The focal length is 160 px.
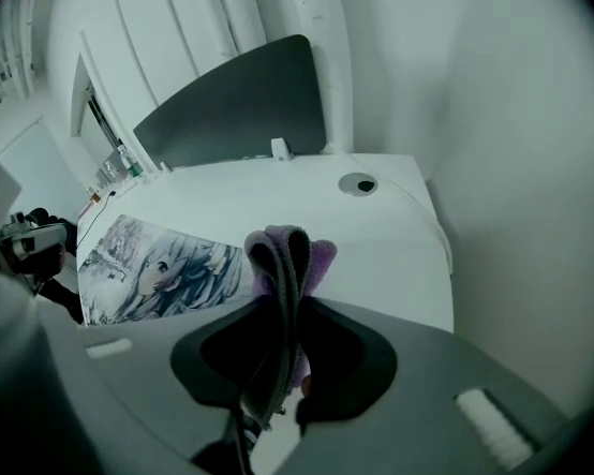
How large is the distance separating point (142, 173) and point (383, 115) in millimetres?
969

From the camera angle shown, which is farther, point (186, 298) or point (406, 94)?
point (406, 94)

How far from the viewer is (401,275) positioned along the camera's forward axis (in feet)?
0.529

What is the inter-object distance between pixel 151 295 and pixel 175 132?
19.83 inches

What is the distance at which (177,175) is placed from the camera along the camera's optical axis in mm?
513

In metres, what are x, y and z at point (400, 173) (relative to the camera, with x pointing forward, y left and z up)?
(0.258, -0.193, 0.114)

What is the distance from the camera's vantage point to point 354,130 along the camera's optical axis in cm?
33.6

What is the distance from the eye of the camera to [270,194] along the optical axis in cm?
29.5

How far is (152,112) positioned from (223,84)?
0.338 m

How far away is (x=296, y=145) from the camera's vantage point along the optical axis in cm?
33.7

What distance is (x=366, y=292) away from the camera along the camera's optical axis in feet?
0.528

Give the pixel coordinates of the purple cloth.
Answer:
(318,256)

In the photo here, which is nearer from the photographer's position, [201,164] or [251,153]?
[251,153]

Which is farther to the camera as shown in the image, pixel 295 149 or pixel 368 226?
pixel 295 149

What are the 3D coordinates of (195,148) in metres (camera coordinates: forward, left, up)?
(0.426, 0.334, 0.286)

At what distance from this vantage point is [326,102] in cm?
24.7

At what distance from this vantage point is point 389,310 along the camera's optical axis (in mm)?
145

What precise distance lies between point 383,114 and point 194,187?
521 millimetres
